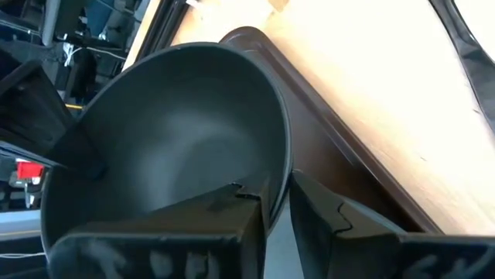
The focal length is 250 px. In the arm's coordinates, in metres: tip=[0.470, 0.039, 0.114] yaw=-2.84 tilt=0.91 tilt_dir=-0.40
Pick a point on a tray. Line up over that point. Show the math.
Tray: at (332, 156)
Where the gripper would land: (366, 186)
Error right in the image ≈ -0.027 m
Error up in the image ≈ 0.025 m
Image right, in the arm's axes = (cos(yaw), sin(yaw)) = (cos(-2.84), sin(-2.84)) = (-0.955, -0.297)
Image up, in the arm's axes = (-sin(yaw), cos(yaw)) = (0.297, -0.955)
Move = error right × image right + error up × image up = -0.027 × (-0.955, -0.297) + 0.025 × (0.297, -0.955) = (0.033, -0.016) m
Goal = tip + move = (0.470, 0.039) + (0.033, -0.016) = (0.503, 0.023) m
Distance to move = √(0.033² + (-0.016)²) = 0.037 m
Lined up already (within 0.02 m)? 0.037 ≥ 0.02, so no
